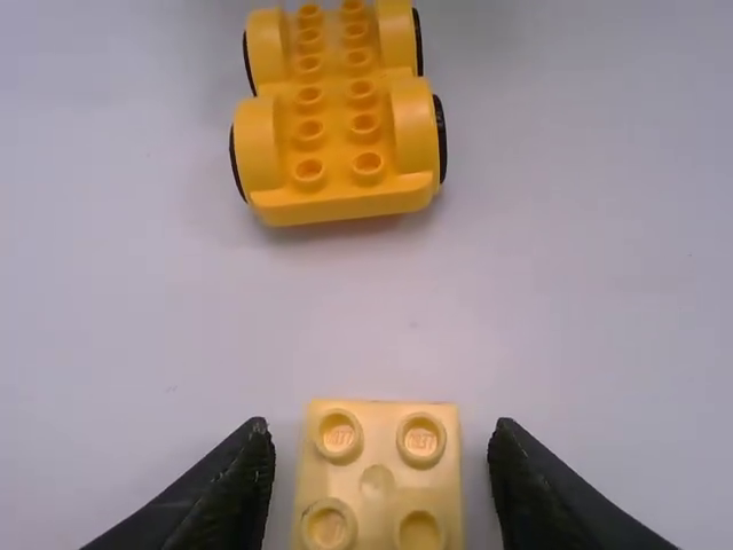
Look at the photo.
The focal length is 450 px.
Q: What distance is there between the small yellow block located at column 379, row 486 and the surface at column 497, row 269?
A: The Euclidean distance from the small yellow block located at column 379, row 486 to the surface at column 497, row 269 measures 7.2 cm.
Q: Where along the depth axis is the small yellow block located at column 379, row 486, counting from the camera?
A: Along the camera's viewing axis, the small yellow block located at column 379, row 486 is 8.5 cm out.
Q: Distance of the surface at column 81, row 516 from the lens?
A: In this image, the depth of the surface at column 81, row 516 is roughly 10.5 cm.
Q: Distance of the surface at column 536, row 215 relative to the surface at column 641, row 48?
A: The 3D distance between the surface at column 641, row 48 and the surface at column 536, row 215 comes to 10.1 cm.
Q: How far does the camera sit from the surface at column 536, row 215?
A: Looking through the camera, the surface at column 536, row 215 is about 14.0 cm away.
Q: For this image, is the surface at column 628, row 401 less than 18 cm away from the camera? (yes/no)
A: Yes.
